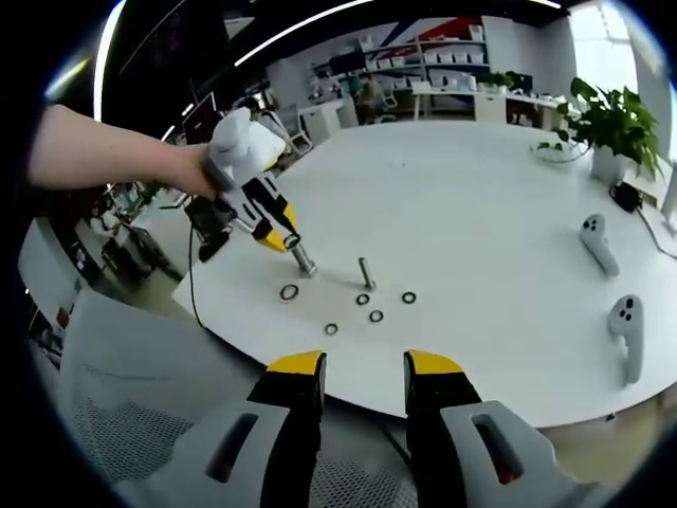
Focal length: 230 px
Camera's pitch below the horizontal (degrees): 41 deg
